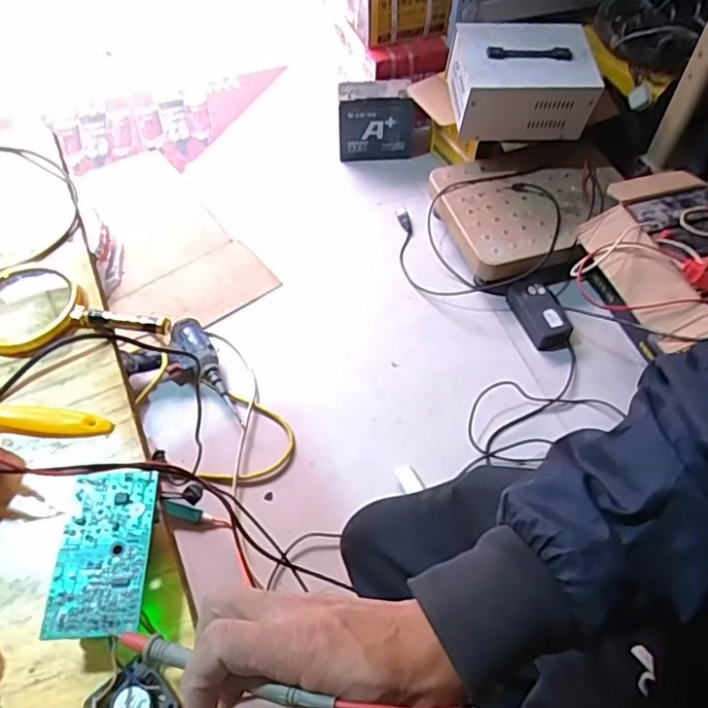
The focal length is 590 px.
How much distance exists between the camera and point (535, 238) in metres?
1.188

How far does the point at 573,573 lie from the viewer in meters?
0.304

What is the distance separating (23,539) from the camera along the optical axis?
392 mm

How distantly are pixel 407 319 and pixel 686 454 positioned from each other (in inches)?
34.34

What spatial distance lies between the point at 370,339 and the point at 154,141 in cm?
79.7

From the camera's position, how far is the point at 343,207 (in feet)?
4.485

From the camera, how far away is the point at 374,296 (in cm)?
121.9

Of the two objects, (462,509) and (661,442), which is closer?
(661,442)

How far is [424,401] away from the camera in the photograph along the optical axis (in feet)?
3.588

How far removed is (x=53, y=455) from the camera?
43.2cm

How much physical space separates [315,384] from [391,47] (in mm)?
799

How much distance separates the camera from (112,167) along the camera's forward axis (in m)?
1.387

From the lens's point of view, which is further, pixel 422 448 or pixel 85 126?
pixel 85 126

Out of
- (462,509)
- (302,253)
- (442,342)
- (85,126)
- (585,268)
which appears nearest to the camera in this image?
(462,509)

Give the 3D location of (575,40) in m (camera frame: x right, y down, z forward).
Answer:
(0.430, -0.609, 1.155)

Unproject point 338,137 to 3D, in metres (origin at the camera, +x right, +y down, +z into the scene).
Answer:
(-0.037, -0.520, 1.423)

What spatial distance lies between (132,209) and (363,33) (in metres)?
0.654

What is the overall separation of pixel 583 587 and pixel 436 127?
121.6 centimetres

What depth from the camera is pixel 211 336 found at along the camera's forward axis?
114.2 cm

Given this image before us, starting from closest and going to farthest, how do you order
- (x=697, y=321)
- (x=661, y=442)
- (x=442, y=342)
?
(x=661, y=442) → (x=697, y=321) → (x=442, y=342)

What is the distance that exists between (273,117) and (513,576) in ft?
5.012

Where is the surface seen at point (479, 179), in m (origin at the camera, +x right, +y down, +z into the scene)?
(0.271, -0.376, 1.275)

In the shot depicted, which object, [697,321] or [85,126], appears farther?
[85,126]
